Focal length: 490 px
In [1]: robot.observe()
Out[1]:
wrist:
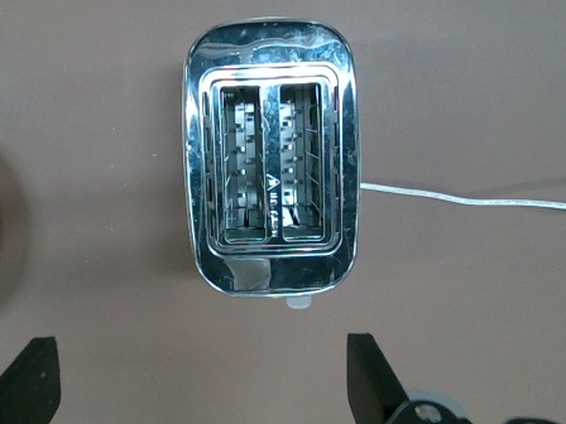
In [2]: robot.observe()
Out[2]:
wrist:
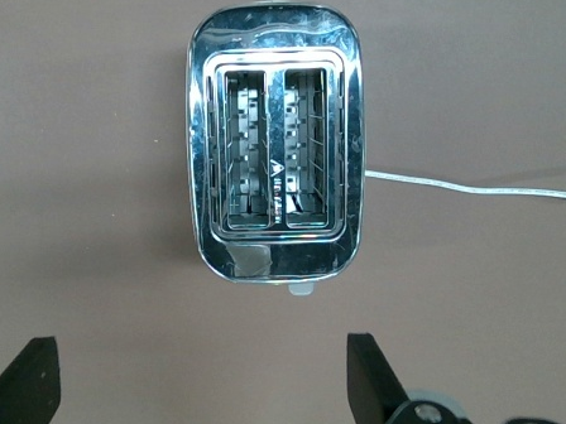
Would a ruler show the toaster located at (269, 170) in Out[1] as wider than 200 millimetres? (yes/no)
No.
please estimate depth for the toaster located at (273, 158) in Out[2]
431 millimetres.
